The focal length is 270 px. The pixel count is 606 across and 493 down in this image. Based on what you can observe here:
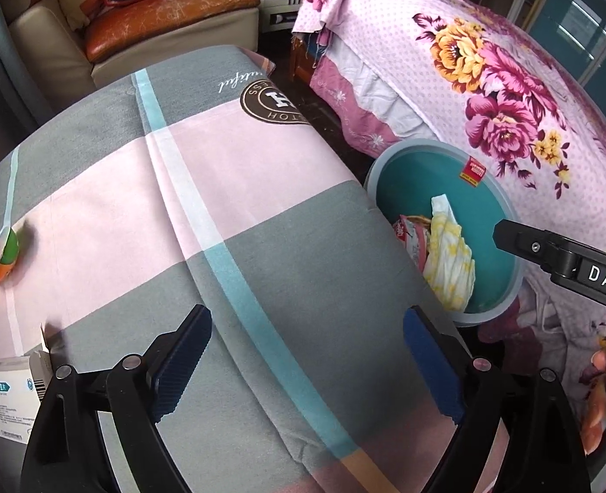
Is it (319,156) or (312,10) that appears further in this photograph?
(312,10)

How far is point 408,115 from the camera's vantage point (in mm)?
446

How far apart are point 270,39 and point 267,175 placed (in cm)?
138.4

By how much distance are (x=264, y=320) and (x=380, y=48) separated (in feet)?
1.653

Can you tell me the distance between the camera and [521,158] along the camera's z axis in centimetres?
28.6

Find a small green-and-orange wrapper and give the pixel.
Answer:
(4, 256)

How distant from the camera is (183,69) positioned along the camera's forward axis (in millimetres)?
240

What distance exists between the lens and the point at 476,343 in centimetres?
51.6

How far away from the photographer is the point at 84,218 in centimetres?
16.1

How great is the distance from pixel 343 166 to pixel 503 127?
308 mm

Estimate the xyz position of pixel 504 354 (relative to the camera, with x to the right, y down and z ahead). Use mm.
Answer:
(509, 278, 489)

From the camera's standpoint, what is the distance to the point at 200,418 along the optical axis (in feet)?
0.409

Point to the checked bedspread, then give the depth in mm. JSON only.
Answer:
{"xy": [235, 235], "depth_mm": 170}

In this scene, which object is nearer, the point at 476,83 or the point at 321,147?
the point at 321,147

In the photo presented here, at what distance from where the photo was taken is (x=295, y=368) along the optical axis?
14.3 cm

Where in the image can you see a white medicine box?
(8, 395)

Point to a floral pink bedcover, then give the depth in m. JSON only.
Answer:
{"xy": [508, 100], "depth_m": 0.261}

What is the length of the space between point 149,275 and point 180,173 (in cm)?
8.1

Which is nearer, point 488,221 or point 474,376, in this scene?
point 474,376

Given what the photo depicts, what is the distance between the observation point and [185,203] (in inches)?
6.89

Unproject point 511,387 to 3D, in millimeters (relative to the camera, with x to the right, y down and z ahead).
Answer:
(65, 45, 55)
